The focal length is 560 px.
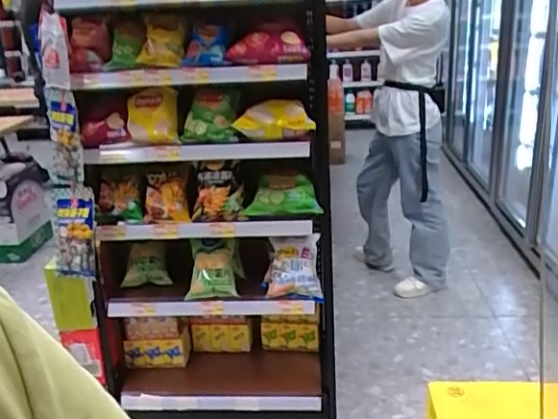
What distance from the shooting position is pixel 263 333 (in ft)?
6.364

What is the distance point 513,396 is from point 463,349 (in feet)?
5.208

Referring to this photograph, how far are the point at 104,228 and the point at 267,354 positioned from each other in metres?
0.704

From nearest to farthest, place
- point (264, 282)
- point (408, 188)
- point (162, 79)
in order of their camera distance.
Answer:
point (162, 79) < point (264, 282) < point (408, 188)

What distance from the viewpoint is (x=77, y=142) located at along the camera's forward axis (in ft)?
5.004

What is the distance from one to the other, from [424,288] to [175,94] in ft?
5.050

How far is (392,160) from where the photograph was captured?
2.523m

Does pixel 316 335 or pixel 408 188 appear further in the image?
pixel 408 188

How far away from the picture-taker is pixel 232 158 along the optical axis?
1540 mm

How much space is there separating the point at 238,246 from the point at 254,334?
39.4 cm

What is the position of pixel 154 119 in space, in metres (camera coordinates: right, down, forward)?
(-0.350, -0.252, 1.575)

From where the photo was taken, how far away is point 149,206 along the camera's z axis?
162.5 centimetres

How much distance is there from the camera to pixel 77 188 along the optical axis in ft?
5.154

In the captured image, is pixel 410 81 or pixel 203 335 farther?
pixel 410 81

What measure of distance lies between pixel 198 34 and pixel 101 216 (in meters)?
0.605

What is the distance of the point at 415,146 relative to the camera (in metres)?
2.366

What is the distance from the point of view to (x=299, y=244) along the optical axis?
163.5 centimetres

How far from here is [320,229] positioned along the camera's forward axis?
1745 millimetres

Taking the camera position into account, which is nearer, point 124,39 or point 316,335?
point 124,39

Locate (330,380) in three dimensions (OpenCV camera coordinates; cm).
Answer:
(16.7, 54.8, 180.6)

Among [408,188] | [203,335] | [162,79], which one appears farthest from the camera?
[408,188]

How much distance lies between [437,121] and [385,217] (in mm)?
577

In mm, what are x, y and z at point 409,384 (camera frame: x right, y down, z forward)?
(444, 595, 1908)
